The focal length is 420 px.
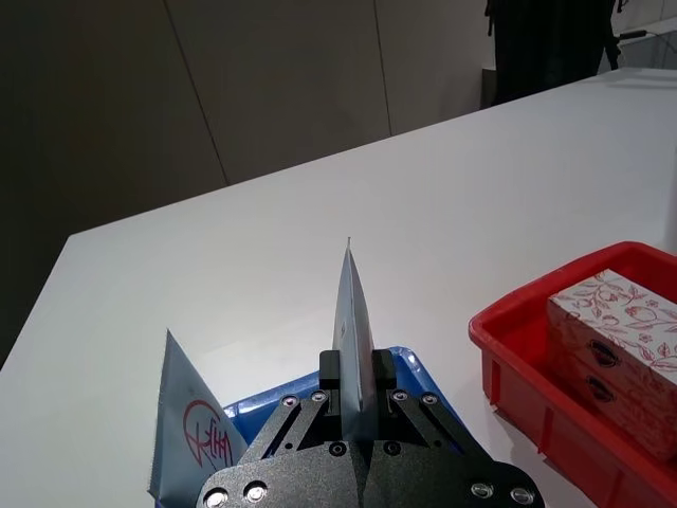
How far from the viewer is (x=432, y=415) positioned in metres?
0.14

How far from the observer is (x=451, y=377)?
1.200 feet

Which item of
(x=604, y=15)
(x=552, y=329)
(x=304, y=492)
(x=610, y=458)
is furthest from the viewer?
(x=604, y=15)

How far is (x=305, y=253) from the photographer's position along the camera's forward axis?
0.57 m

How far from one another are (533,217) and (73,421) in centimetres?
58.3

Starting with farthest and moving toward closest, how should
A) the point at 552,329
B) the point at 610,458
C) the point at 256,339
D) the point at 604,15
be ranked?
the point at 604,15
the point at 256,339
the point at 552,329
the point at 610,458

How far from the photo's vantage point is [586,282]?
1.046 ft

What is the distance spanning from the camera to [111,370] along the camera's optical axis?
0.47 meters

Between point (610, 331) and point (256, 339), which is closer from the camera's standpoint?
point (610, 331)

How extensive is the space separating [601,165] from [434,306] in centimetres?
39.8

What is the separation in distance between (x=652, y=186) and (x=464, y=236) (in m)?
0.27

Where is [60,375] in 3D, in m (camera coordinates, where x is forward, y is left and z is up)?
(0.493, 0.332, -0.140)

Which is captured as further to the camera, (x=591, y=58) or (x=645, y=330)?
(x=591, y=58)

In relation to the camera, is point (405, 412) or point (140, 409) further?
point (140, 409)

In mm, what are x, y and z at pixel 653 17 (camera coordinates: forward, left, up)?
(2492, -1900, 1453)

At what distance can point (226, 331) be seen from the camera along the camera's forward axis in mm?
478

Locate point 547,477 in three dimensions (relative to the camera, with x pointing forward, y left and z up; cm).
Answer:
(27.4, -13.9, -14.6)

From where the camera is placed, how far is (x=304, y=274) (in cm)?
53.6

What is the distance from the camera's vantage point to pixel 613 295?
300mm

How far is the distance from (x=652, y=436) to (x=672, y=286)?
12.4cm

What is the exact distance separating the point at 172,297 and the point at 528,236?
1.522ft

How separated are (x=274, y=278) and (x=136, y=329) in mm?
183

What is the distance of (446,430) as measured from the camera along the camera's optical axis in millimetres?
136
